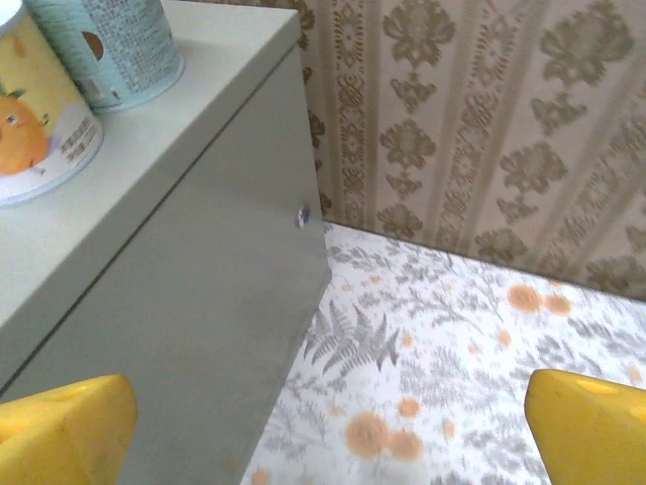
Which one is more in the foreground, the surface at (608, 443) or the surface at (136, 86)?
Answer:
the surface at (608, 443)
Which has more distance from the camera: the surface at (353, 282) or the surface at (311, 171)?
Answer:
the surface at (353, 282)
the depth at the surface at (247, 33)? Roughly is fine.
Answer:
~266 millimetres
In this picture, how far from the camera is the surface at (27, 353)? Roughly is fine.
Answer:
~151 millimetres
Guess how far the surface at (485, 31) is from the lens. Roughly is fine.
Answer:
~349 millimetres
